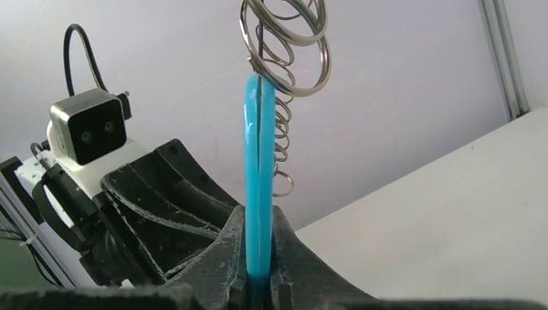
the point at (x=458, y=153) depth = 30.7 in
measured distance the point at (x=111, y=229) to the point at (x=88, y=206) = 2.8 in
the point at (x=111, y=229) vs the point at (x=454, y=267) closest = The point at (x=111, y=229)
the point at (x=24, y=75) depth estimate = 27.0 in
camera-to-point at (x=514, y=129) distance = 30.2 in
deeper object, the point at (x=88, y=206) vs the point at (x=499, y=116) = The point at (x=499, y=116)
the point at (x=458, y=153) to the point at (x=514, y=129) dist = 4.4 in
